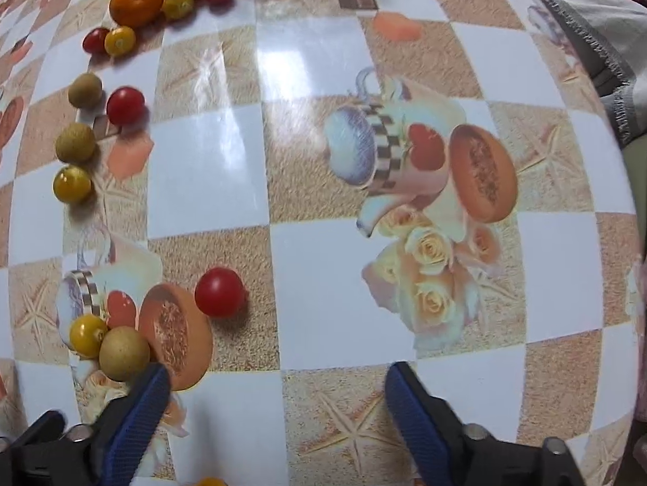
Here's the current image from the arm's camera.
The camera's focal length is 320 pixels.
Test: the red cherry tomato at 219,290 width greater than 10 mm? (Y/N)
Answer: Y.
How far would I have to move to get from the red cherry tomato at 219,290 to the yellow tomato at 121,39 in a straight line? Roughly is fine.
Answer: About 181 mm.
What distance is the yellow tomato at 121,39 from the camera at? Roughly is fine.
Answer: Somewhere near 145 mm.
